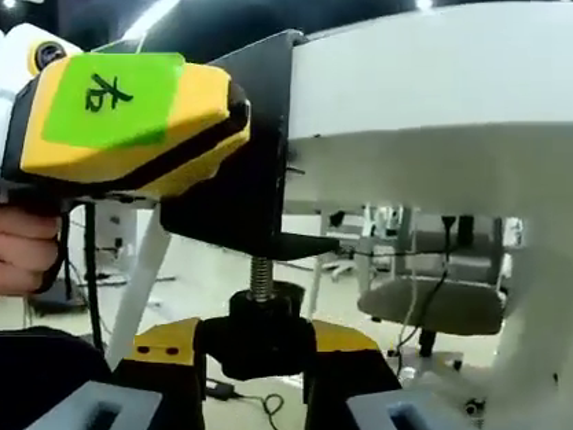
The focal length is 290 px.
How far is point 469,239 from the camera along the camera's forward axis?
51.6 centimetres

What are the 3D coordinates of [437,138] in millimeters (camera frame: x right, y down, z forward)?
(30, -14, 50)

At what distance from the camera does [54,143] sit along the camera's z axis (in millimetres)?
43

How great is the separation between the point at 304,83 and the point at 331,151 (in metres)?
0.018

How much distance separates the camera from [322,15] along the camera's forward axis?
272.5 cm

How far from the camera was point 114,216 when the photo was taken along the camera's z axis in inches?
78.23

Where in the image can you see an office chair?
(423, 298)

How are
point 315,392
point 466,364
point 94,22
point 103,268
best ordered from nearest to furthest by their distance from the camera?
point 315,392, point 94,22, point 466,364, point 103,268

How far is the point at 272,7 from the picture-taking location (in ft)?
8.782

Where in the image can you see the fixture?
[242, 147]

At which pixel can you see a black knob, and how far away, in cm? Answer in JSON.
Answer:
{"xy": [256, 341], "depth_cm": 9.5}

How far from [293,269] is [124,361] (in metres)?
3.086

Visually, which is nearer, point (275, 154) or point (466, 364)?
point (275, 154)

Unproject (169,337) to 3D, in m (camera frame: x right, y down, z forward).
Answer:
(-0.038, 0.043, 0.087)

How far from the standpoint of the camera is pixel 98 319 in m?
0.784

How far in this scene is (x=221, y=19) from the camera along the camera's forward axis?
2911mm

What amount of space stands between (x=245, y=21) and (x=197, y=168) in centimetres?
372.7

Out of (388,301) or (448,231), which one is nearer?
(448,231)

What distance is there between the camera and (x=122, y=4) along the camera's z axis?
613mm

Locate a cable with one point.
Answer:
[265,401]

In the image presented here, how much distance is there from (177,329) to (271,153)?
7.2 centimetres
